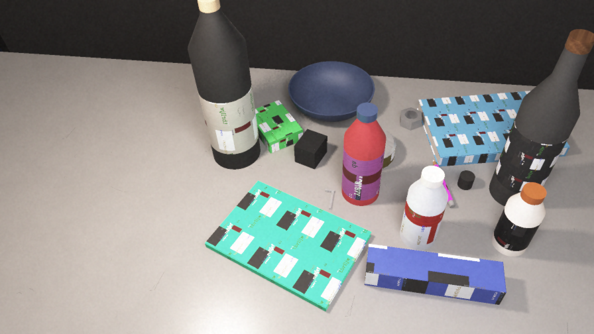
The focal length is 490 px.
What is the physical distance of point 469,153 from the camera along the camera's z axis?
0.851 meters

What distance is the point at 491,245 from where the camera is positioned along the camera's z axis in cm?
75.2

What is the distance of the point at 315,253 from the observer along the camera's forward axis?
0.742 metres

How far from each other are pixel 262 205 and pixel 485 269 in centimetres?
35.3

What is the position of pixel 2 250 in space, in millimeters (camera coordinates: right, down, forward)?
(-473, 133, 782)

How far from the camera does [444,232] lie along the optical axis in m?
0.771

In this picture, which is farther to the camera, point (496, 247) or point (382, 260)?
point (496, 247)

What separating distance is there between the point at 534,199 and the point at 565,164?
0.853 feet

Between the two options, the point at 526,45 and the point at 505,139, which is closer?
the point at 505,139

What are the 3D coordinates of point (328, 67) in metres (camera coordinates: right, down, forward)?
(0.065, -0.207, 1.012)

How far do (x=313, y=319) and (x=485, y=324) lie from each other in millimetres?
236

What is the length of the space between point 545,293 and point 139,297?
0.586 metres

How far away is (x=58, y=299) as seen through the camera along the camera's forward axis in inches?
28.30

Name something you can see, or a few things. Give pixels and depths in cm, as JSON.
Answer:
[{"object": "bottle", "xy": [543, 122], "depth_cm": 66.2}, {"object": "block", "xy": [310, 148], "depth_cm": 85.1}, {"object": "book", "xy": [290, 243], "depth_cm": 75.6}]

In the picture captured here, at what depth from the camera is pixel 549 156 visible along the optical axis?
2.307 ft

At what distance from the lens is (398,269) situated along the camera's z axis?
688 mm

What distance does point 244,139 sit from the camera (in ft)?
2.739

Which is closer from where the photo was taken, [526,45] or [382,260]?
[382,260]
